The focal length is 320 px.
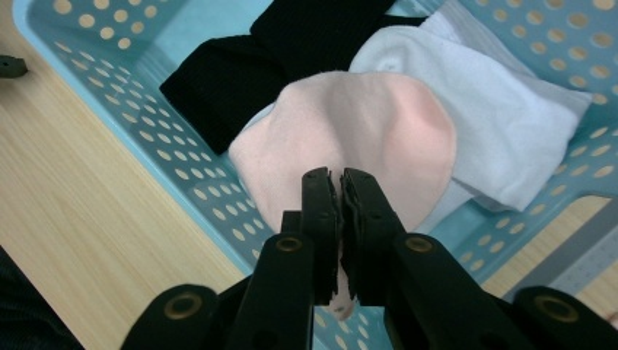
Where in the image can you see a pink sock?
(365, 131)

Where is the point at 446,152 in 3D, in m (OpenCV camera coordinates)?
(0.072, -0.012, 0.164)

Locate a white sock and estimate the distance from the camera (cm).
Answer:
(503,137), 18.7 cm

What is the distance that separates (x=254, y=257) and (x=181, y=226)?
11.0 centimetres

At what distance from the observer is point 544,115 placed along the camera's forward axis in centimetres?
18.5

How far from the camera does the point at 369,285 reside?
78mm

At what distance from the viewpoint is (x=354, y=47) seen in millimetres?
209

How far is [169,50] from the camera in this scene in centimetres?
24.4

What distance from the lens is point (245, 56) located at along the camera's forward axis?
0.22 metres

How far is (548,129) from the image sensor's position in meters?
0.18

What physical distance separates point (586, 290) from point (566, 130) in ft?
0.36

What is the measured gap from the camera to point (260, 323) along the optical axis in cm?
5.0

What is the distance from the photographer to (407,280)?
63 mm

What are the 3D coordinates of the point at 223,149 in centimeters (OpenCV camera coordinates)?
(-6.2, -1.8, 23.1)

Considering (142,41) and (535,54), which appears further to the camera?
(142,41)

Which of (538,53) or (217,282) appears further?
(217,282)

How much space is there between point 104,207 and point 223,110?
0.424 ft

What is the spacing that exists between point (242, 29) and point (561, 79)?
0.703 feet
